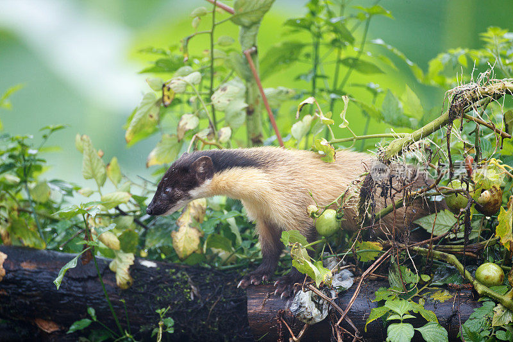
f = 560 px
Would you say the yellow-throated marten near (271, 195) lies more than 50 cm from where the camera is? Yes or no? yes
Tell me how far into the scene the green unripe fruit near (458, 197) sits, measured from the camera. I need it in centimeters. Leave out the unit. 96.0
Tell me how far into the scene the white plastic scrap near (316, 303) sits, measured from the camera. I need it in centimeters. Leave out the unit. 97.5
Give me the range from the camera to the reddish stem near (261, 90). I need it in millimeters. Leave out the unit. 1342
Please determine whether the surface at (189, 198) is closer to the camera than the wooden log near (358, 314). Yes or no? no
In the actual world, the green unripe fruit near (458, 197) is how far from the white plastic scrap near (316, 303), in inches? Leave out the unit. 12.1
